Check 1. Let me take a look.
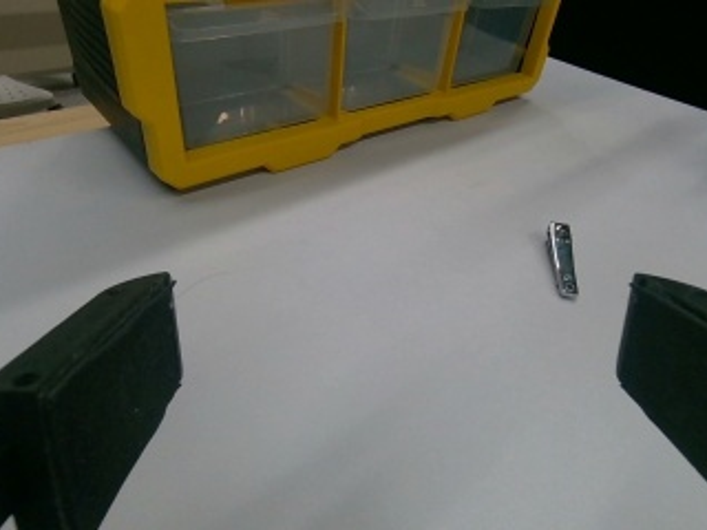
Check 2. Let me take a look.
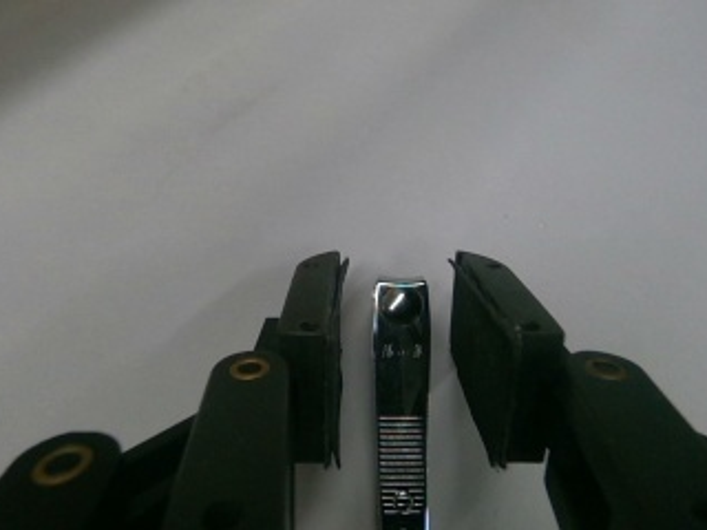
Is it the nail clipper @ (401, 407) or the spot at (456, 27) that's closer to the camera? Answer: the nail clipper @ (401, 407)
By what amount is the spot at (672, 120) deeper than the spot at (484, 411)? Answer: about 0.065 metres
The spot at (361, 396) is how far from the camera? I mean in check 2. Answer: about 0.107 metres
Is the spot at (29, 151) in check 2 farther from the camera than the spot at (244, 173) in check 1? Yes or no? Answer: no
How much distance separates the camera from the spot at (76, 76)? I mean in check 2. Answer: about 0.138 metres
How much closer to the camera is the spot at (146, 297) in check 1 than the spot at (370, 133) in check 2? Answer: 0.053 metres
